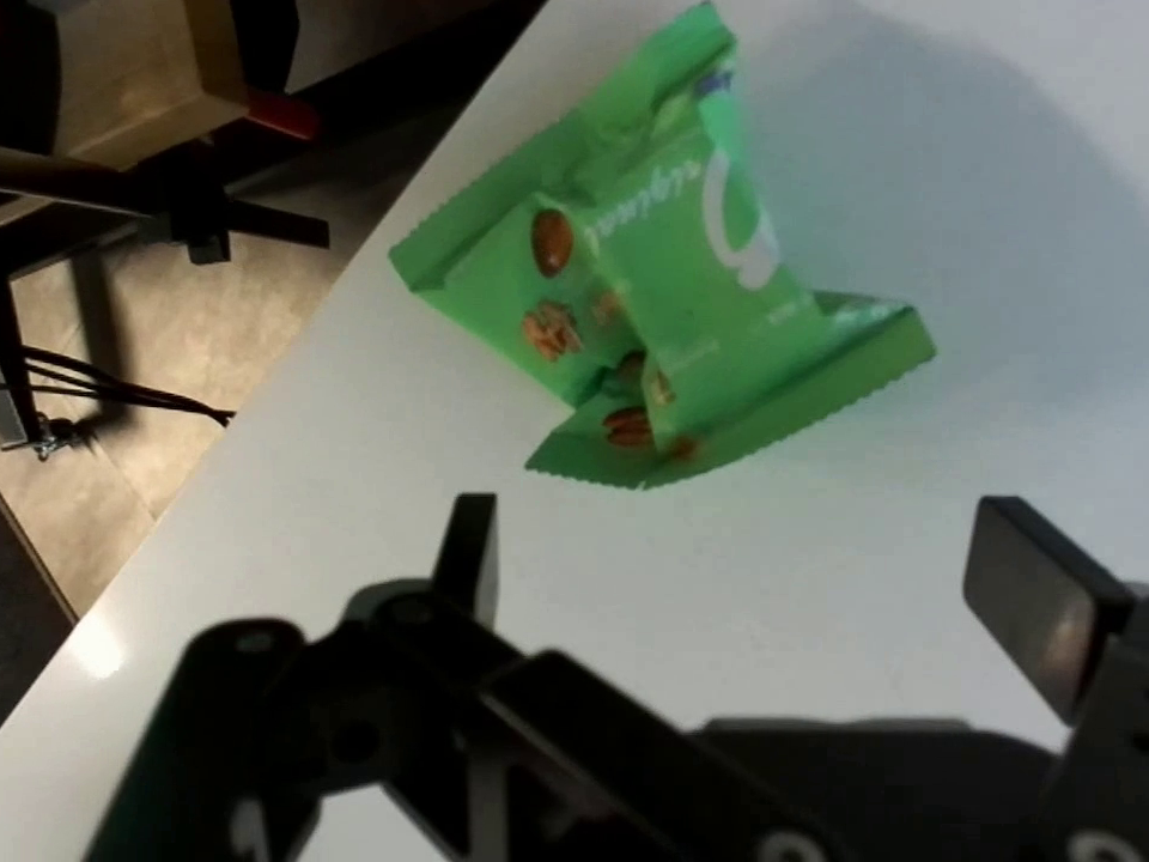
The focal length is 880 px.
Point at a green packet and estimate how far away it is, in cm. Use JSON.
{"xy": [599, 259], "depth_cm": 17.6}
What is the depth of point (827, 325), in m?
0.163
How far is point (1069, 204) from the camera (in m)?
0.175
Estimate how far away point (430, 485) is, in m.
0.241
